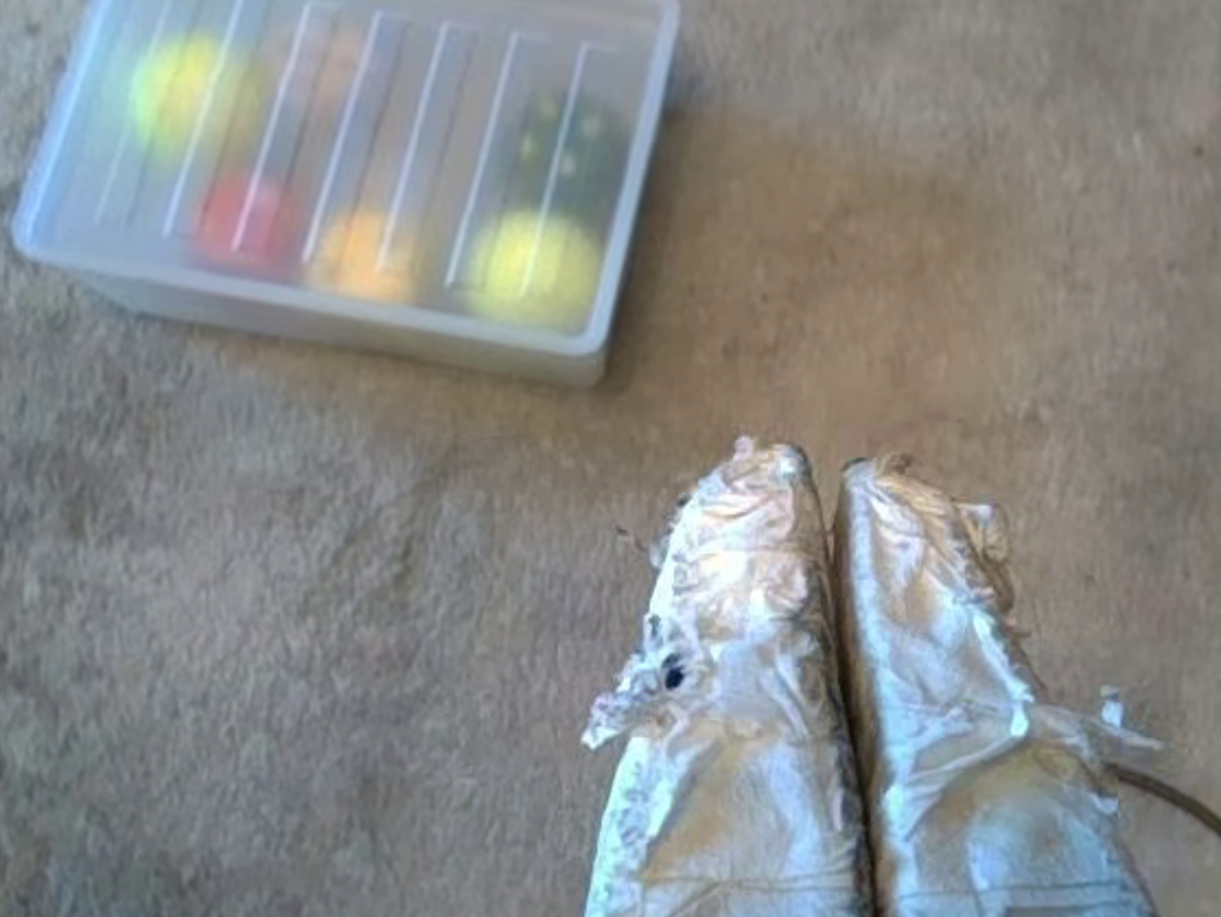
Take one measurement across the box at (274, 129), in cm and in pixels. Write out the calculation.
Actual size: about 27.9 cm
Edges: (55, 93), (644, 191)
Size in the image = sqrt((644 - 55)^2 + (191 - 93)^2) = 597 px
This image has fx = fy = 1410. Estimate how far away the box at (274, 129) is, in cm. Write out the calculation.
Distance from the camera = focal length * actual size / size in the image = 1410 * 27.9 / 597 = 65.9 cm
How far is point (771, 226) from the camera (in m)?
0.706
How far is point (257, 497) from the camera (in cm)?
68.1
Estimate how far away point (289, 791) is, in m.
0.652
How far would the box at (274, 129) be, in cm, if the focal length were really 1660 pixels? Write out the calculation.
Distance from the camera = focal length * actual size / size in the image = 1660 * 27.9 / 597 = 77.6 cm
